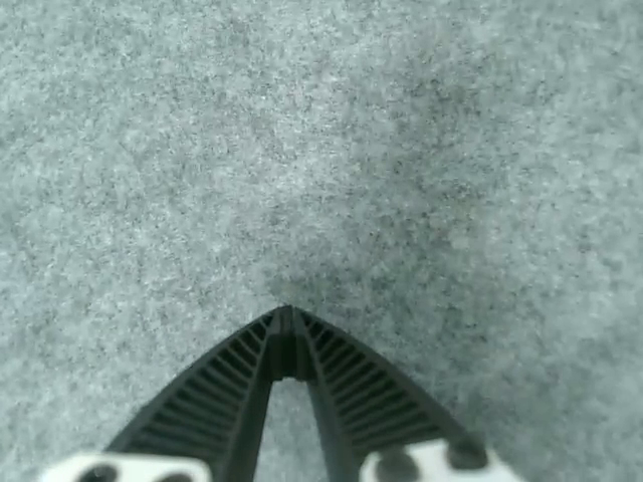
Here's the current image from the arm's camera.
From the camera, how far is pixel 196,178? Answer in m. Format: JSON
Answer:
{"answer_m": 0.170}
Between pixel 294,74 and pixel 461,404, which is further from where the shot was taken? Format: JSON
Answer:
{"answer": "pixel 294,74"}
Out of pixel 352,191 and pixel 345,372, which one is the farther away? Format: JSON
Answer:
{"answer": "pixel 352,191"}
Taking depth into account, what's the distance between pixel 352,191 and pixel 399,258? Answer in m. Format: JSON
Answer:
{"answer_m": 0.029}
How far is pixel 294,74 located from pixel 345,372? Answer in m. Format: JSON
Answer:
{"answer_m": 0.119}
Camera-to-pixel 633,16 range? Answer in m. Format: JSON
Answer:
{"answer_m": 0.165}
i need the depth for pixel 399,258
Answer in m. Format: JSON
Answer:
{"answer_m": 0.153}
